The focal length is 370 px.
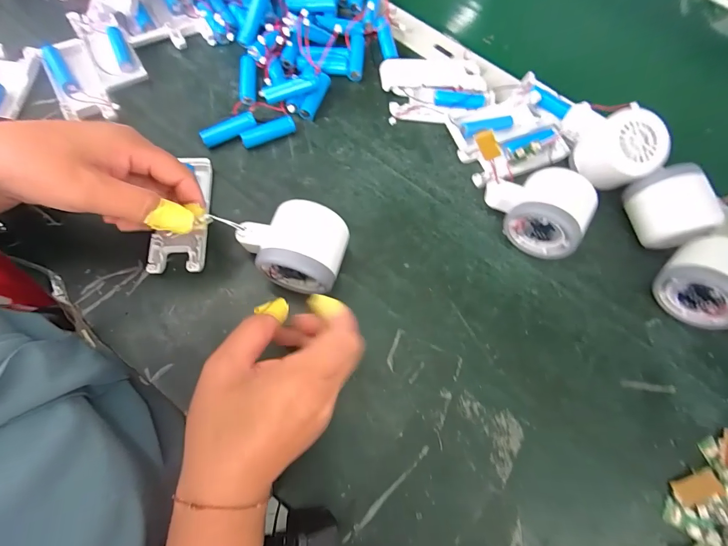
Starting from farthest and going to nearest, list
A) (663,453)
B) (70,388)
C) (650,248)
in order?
(650,248) → (663,453) → (70,388)

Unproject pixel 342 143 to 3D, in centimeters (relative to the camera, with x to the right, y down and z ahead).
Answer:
(-2.0, -12.4, 35.4)

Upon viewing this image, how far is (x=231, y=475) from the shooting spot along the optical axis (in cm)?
20.1

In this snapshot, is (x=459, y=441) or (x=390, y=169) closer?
(x=459, y=441)

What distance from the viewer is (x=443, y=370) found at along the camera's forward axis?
0.956 feet

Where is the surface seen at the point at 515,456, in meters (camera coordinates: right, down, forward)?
(0.112, 0.136, 0.273)

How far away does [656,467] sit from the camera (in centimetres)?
27.8

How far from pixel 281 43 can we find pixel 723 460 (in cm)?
51.9

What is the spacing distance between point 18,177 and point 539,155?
394mm

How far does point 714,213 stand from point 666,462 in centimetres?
19.8

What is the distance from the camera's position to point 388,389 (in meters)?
0.282

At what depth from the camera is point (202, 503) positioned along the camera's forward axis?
19.8 centimetres

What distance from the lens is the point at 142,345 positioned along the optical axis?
0.276 meters

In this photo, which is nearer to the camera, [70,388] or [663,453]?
[70,388]

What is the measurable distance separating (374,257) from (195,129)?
21.1 cm

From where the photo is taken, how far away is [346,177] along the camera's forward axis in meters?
0.345

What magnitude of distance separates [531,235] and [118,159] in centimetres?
31.0

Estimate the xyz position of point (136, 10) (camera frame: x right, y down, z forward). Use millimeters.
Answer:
(-222, -256, 360)

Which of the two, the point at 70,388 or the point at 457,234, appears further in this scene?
the point at 457,234

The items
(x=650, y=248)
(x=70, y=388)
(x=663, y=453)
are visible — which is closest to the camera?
(x=70, y=388)

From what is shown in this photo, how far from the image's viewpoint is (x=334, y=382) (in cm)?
22.2

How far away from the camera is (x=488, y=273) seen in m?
0.321
